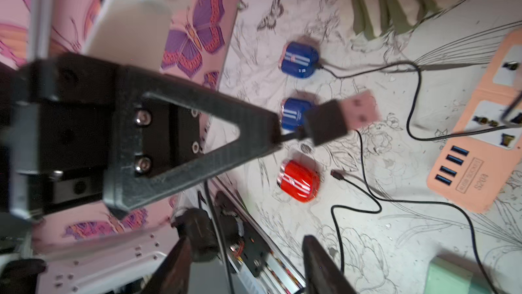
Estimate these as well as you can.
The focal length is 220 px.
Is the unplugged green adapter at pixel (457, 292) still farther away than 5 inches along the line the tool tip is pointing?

no

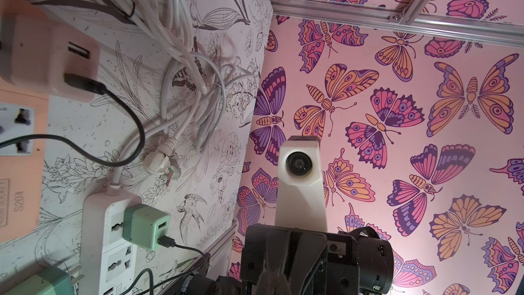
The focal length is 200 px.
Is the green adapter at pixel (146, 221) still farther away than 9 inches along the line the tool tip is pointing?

no

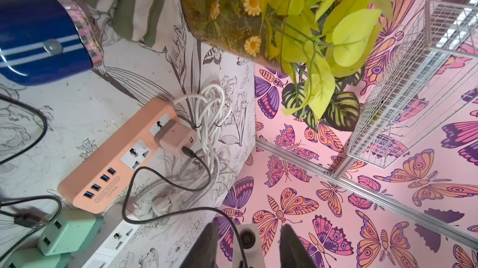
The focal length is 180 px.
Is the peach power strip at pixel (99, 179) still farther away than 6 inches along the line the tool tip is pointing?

no

